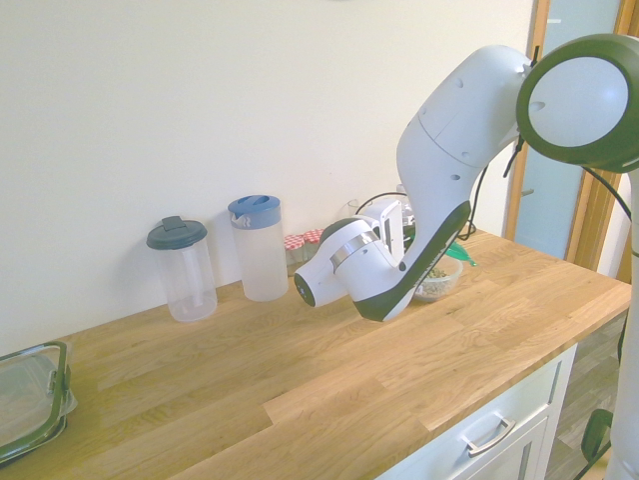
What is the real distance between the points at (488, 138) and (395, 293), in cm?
25.7
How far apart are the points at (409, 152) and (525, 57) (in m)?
0.152
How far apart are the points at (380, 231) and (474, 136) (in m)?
0.343
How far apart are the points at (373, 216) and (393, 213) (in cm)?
5.1
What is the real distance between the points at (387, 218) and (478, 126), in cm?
36.1
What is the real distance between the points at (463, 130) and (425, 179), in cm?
7.4
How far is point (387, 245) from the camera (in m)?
0.804
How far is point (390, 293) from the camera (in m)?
0.597
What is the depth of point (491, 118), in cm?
42.1
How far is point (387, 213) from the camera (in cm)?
77.2
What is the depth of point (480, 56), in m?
0.418
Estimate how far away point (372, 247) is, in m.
0.634
